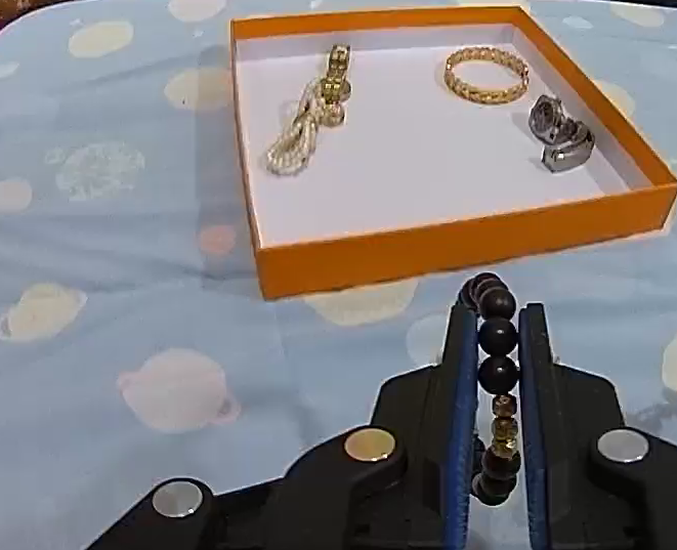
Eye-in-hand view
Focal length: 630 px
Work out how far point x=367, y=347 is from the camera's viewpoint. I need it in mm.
About 260 mm.
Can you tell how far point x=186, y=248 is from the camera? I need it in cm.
The camera is 29.5 cm from point x=186, y=248.
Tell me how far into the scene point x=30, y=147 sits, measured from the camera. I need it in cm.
Somewhere near 34.2 cm.
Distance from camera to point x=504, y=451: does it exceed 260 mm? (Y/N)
N.
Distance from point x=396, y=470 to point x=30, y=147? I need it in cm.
It comes to 34.1 cm.
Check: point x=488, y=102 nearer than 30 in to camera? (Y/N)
Y.
